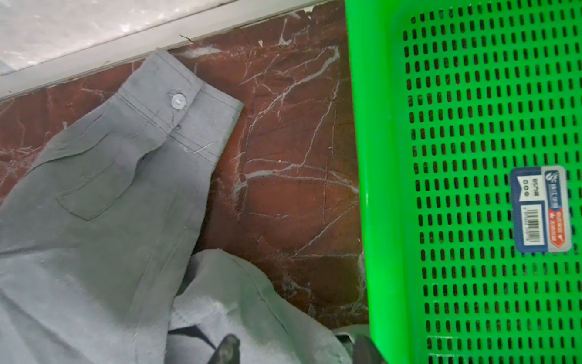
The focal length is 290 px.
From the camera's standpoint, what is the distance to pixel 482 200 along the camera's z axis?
0.683ft

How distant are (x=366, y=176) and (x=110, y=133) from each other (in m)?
0.204

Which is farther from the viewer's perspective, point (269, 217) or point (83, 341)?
point (269, 217)

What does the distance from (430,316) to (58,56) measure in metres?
0.374

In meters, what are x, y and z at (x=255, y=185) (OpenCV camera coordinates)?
(-0.029, 0.003, 0.235)

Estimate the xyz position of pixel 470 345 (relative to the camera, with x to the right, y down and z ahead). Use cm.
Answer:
(12.8, 10.8, 20.8)

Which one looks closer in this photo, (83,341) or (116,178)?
(83,341)

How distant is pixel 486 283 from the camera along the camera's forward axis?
20.5 centimetres

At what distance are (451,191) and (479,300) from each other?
0.073 m

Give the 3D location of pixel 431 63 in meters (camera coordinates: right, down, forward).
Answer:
(0.104, -0.082, 0.216)

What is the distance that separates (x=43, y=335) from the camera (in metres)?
0.165

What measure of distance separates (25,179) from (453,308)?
0.297 metres

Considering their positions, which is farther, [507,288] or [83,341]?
[507,288]

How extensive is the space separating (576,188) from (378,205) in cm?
17.4

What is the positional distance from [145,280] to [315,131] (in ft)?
0.499

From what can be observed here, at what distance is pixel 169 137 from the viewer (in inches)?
9.49

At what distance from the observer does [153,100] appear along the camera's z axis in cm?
23.8

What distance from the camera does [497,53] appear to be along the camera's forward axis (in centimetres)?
21.0

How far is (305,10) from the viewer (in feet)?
0.770

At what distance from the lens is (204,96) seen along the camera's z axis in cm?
23.8

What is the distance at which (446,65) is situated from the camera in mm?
219
